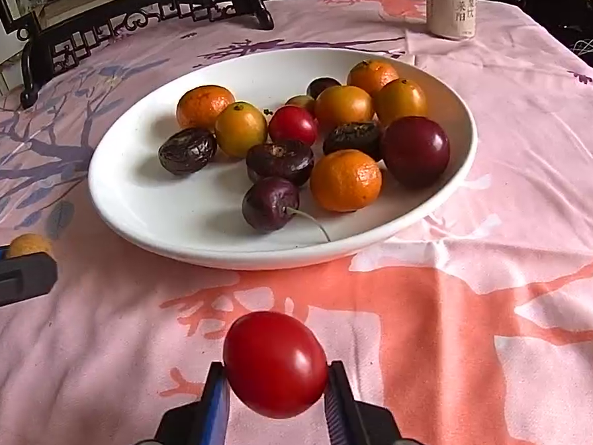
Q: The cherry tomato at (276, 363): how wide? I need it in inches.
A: 1.1
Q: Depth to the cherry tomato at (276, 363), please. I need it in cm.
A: 10.6
